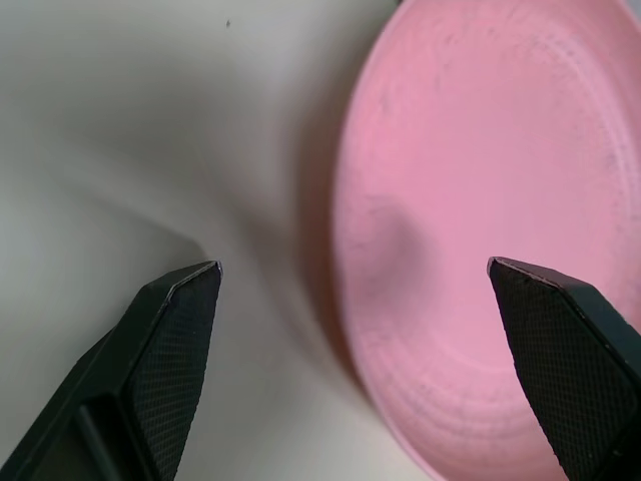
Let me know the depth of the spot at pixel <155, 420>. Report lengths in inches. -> 2.5 in.
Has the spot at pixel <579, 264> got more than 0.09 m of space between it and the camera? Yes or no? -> Yes.
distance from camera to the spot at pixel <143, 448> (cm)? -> 6.2 cm.
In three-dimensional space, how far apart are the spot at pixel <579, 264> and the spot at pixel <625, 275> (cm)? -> 3.0 cm.
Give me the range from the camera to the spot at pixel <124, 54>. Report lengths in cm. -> 10.3 cm.
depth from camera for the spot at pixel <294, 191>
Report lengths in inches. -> 4.8 in.
